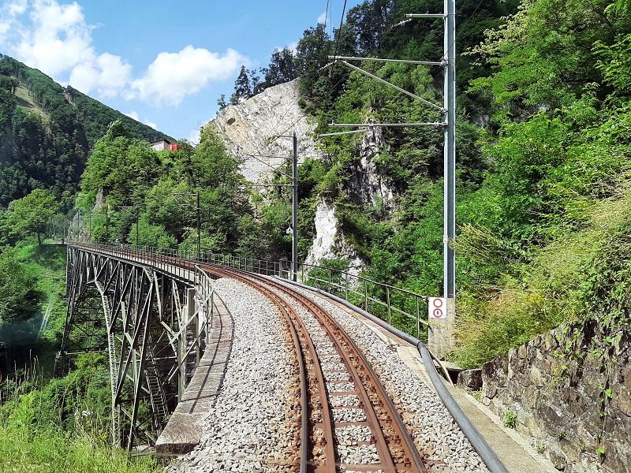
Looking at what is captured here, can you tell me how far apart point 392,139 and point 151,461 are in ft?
111

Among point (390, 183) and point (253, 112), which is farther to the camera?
point (253, 112)

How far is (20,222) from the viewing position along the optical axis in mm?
70938

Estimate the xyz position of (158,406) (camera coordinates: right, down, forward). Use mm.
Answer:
(-6948, 7505, 18984)

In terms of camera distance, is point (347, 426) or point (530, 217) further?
point (530, 217)

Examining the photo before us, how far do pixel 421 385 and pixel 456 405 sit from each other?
1457 mm

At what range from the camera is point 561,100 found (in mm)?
9812

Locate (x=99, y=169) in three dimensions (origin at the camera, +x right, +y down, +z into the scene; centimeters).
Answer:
(-3206, -1002, 6391)

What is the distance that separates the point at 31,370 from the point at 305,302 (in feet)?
127

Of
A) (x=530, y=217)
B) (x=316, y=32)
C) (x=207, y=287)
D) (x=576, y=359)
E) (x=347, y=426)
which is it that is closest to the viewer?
(x=576, y=359)

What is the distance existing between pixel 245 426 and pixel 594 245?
4.20 m

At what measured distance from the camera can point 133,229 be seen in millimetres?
49469

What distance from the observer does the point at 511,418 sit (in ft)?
16.3

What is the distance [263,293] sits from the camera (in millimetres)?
15578

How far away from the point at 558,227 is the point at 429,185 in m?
25.3

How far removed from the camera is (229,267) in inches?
1155

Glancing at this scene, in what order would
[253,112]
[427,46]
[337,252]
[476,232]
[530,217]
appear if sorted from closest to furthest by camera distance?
[476,232], [530,217], [337,252], [427,46], [253,112]

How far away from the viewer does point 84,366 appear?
35.6 m

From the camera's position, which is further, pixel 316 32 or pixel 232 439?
pixel 316 32

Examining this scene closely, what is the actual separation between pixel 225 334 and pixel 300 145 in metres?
45.9

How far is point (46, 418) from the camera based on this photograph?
13008 mm

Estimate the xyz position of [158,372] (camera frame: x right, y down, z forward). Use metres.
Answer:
(-7.04, 6.12, 19.34)

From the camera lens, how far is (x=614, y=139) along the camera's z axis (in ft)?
24.2
